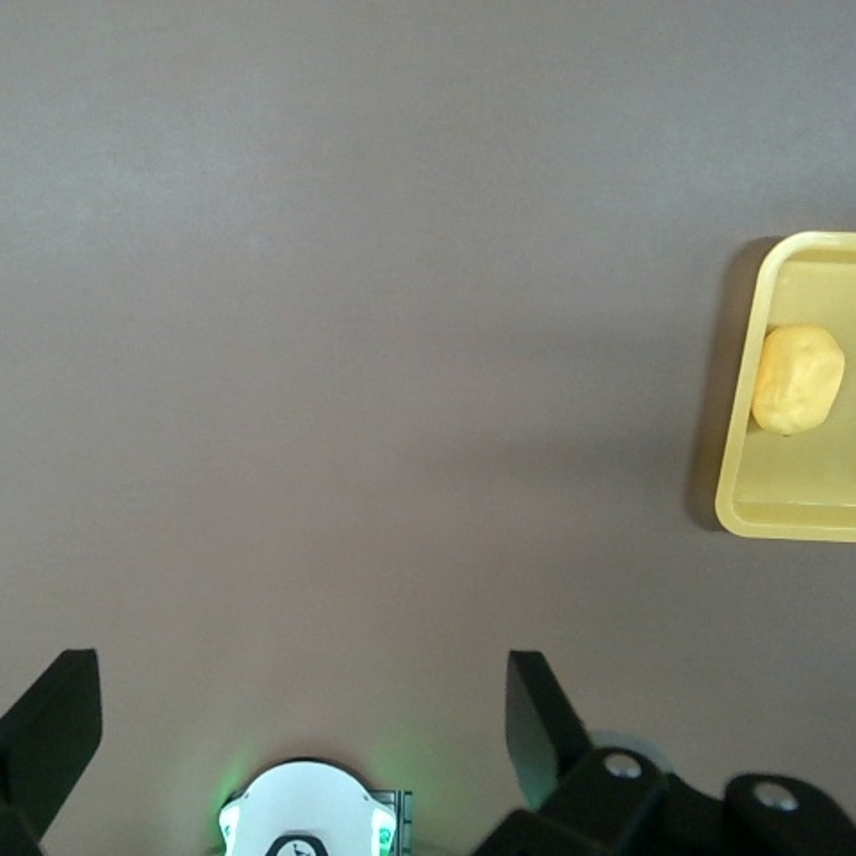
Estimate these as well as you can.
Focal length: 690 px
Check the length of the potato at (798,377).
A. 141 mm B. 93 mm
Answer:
B.
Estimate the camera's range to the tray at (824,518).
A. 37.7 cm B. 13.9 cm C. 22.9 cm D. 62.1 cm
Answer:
D.
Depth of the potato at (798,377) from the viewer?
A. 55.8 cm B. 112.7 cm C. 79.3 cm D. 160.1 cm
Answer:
A.
